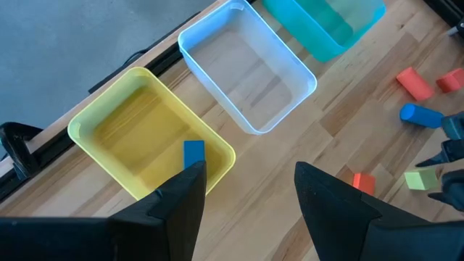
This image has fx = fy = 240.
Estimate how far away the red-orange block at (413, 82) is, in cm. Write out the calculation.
Physical size ≈ 6.3 cm
Endpoints: (402, 71), (428, 97)
Size in the image = √((428 − 402)² + (97 − 71)²) = 37 px
Distance = focal length × physical size ÷ size in the image = 240 × 6.3 ÷ 37 = 40.9 cm
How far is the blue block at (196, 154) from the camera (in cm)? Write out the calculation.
Physical size ≈ 2.9 cm
Endpoints: (183, 154), (204, 154)
Size in the image = 204 − 183 = 21 px
Distance = focal length × physical size ÷ size in the image = 240 × 2.9 ÷ 21 = 33.1 cm
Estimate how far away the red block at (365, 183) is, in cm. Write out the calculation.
Physical size ≈ 3.4 cm
Endpoints: (353, 181), (374, 185)
Size in the image = √((374 − 353)² + (185 − 181)²) = 21 px
Distance = focal length × physical size ÷ size in the image = 240 × 3.4 ÷ 21 = 38.9 cm
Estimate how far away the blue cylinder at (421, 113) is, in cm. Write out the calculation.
Physical size ≈ 3.0 cm
Endpoints: (419, 124), (424, 107)
Size in the image = √((424 − 419)² + (124 − 107)²) = 18 px
Distance = focal length × physical size ÷ size in the image = 240 × 3.0 ÷ 18 = 40.0 cm
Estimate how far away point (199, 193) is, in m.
0.087
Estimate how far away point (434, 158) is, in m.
0.383
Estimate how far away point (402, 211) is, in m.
0.065
